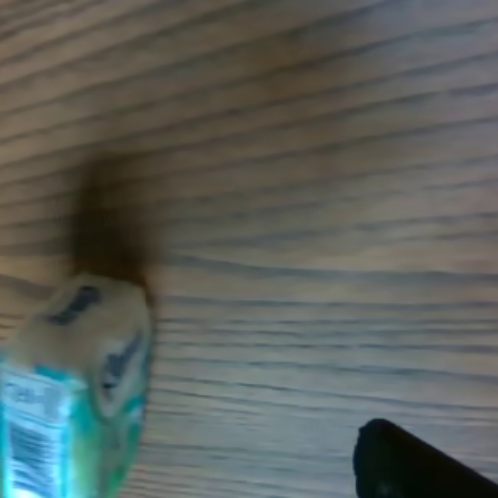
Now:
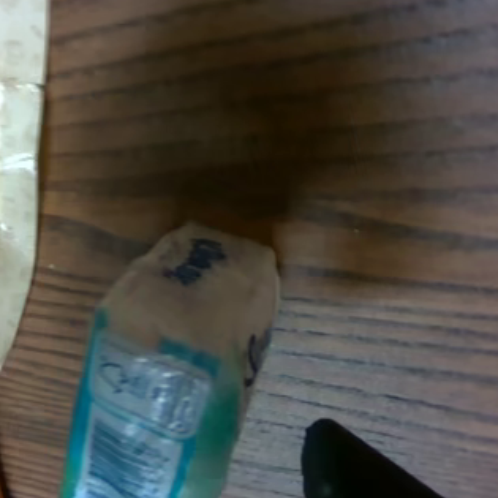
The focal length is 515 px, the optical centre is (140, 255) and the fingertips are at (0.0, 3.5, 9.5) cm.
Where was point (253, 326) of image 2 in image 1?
[111, 348]
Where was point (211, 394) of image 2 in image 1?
[71, 397]
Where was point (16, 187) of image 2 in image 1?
out of view
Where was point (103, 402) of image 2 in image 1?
[10, 409]
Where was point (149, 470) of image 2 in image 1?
[45, 450]
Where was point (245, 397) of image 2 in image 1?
[116, 395]
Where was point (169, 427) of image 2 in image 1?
[50, 420]
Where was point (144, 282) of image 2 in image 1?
[32, 326]
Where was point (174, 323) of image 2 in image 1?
[45, 354]
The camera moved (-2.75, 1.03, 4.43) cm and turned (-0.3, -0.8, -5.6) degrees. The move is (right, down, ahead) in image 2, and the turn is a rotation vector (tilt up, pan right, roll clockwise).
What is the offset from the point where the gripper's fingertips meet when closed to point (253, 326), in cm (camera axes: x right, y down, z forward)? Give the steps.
Same point in image 1: (111, 348)
Lens distortion: small
With the camera's turn undone = (111, 348) rotated by (0.3, 0.8, 5.6) degrees = (109, 342)
Parallax in x = 109 − 253 = -144 px
Pixels from centre = 109 − 140 = -31 px
Depth = (focal length × move right − pixels from centre × move ahead) / parallax = (515 × (-2.75) − (-31) × 4.43) / (-144) = (-1416.25 − (-137.33)) / (-144) = -1278.92 / (-144) = 8.9 cm
Right of the camera = (x − centre x) × depth / focal length = (253 − 140) × 8.9 / 515 = 2.0 cm
Down from the camera = (y − centre y) × depth / focal length = (326 − 255) × 8.9 / 515 = 1.2 cm
Offset = (right, down, depth) − fingertips = (2.0, 1.2, 8.9) − (0.0, 3.5, 9.5) = (2.0, -2.3, -0.6) cm
Between the fingers? no
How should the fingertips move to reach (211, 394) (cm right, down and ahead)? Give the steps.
Same point in image 1: (71, 397)
Lens distortion: small
With the camera's turn undone = (71, 397) rotated by (0.3, 0.8, 5.6) degrees = (65, 387)
Parallax in x = 65 − 211 = -146 px
Pixels from centre = 65 − 140 = -75 px
Depth = (focal length × move right − pixels from centre × move ahead) / parallax = (515 × (-2.75) − (-75) × 4.43) / (-146) = (-1416.25 − (-332.25)) / (-146) = -1084 / (-146) = 7.4 cm
Right of the camera = (x − centre x) × depth / focal length = (211 − 140) × 7.4 / 515 = 1.0 cm
Down from the camera = (y − centre y) × depth / focal length = (394 − 255) × 7.4 / 515 = 2.0 cm
Offset = (right, down, depth) − fingertips = (1.0, 2.0, 7.4) − (0.0, 3.5, 9.5) = (1.0, -1.5, -2.1) cm
Between the fingers? no
